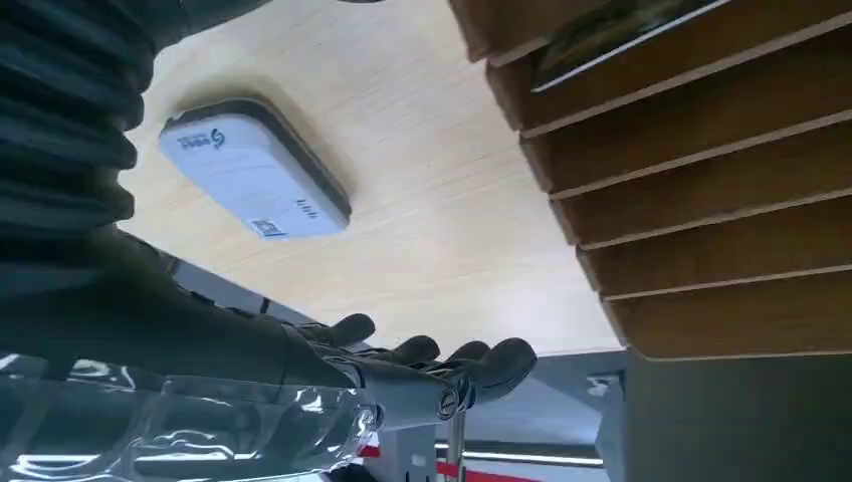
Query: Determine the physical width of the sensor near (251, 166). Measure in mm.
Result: 135
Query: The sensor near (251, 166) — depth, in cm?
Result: 30.7
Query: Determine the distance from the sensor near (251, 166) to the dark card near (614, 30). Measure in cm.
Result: 26.4
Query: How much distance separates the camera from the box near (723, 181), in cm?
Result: 15.7
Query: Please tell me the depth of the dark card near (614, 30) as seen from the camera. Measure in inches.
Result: 4.1
